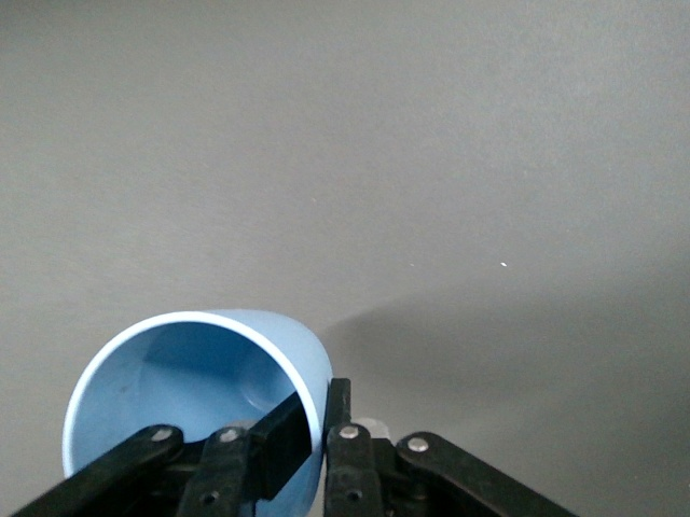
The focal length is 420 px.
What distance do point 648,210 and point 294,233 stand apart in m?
0.26

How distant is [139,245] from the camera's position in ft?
1.01

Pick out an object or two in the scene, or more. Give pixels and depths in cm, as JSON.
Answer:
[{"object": "cup", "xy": [182, 377], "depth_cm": 17.6}]

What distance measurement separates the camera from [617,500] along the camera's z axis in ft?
0.95

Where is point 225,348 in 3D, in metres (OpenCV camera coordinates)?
(-0.058, 0.041, 0.198)

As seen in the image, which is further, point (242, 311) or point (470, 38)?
point (470, 38)

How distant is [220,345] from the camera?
193 mm

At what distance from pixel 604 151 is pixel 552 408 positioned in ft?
0.62

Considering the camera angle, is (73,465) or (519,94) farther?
(519,94)

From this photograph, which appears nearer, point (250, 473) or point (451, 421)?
point (250, 473)

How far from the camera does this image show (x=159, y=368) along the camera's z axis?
0.539 ft

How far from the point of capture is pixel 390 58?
1.003ft

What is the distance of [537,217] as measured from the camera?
299mm

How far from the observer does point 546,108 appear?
0.987 feet

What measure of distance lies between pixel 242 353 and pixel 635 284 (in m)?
0.27

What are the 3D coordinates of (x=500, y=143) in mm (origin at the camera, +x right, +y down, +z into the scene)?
(110, -86, 301)

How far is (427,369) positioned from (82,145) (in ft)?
1.00

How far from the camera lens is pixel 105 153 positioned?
1.018 feet
